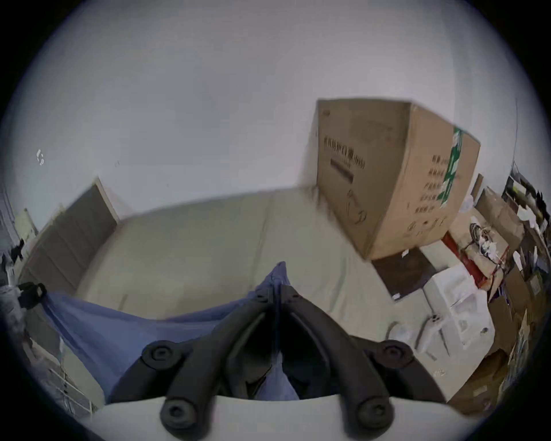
Checking: how far is pixel (318, 280) from my camera right now? 18.3 inches
Checking: how far is pixel (179, 98) from my camera right now? 22.2 inches
Checking: how far is pixel (141, 154) from my camera right now? 27.0 inches
Checking: how far is pixel (395, 236) from my camera right now? 17.2 inches
Checking: how far is pixel (380, 214) from my camera right now? 15.4 inches
Checking: how far is pixel (193, 162) from my camera right now? 31.0 inches
I want to know how far pixel (143, 295) is from the camera. 16.9 inches
What is the true 3D distance from pixel (395, 236) to pixel (380, 214)? 5.1 inches
